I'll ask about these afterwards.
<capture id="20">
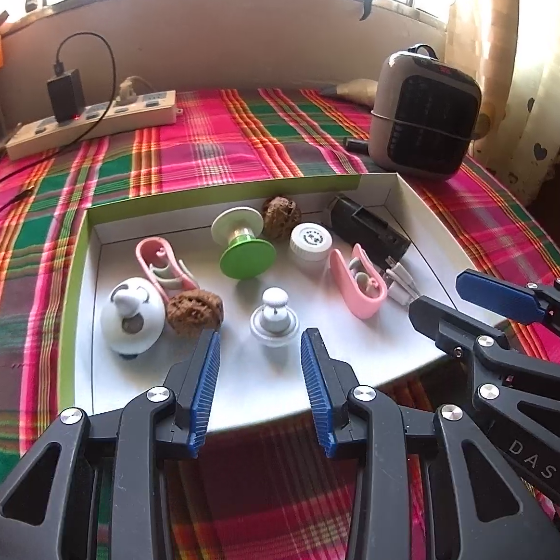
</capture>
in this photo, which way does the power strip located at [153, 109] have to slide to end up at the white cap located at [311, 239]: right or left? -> right
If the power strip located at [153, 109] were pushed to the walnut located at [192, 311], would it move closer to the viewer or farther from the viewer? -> closer
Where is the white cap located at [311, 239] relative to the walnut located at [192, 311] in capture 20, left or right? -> right
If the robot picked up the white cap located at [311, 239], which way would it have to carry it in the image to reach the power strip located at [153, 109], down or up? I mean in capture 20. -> up
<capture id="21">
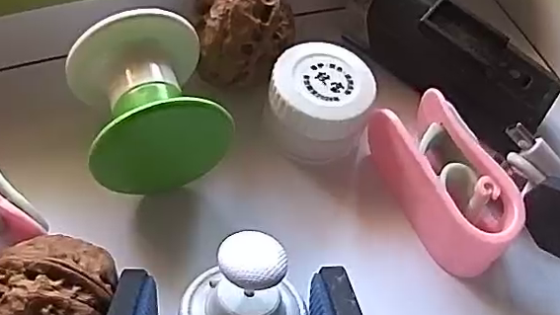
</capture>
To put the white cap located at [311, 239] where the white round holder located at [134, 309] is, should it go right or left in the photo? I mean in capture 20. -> left
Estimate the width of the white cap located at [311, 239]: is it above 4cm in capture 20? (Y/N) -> N
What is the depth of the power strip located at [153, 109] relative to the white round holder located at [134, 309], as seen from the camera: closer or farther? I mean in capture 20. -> farther
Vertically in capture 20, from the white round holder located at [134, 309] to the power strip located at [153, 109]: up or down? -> up
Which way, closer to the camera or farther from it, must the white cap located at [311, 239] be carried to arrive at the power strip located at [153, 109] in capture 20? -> farther
